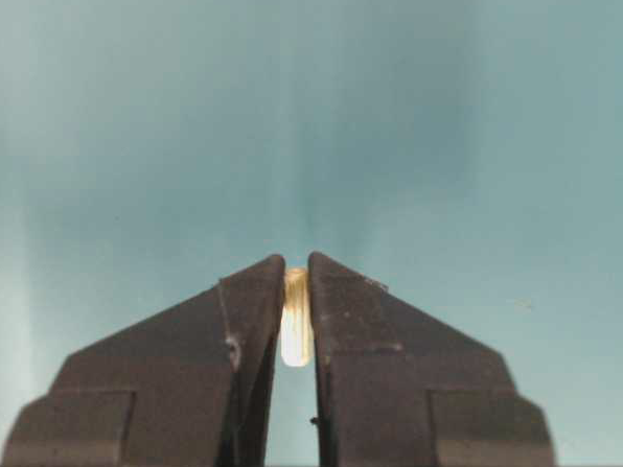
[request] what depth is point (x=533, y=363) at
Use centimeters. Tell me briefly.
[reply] 21.8 cm or so.
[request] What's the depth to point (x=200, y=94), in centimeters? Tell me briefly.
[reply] About 19.5 cm.
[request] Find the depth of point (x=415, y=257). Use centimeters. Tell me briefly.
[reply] Roughly 20.9 cm.
